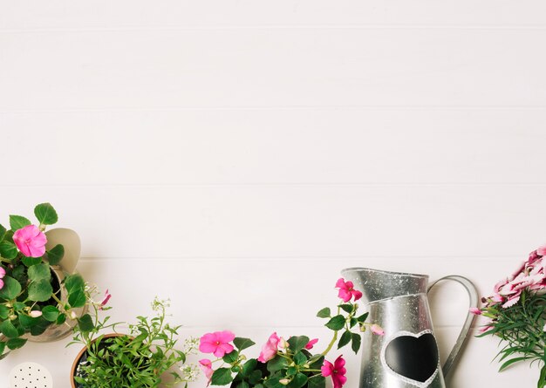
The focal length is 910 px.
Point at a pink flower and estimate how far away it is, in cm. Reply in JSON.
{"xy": [217, 343], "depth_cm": 103.9}
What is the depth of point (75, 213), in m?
1.156
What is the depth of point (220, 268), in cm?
114.6
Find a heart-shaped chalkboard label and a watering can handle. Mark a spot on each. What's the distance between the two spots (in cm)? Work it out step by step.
Heart-shaped chalkboard label: at (412, 356), depth ≈ 102.2 cm
Watering can handle: at (467, 323), depth ≈ 110.6 cm
Difference in the image plane ≈ 8.2 cm
Depth difference = 110.6 - 102.2 = 8.4 cm
Total distance = √(difference in the image plane² + depth difference²) = √(8.2² + 8.4²) = 11.7 cm
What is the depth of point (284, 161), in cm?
116.2
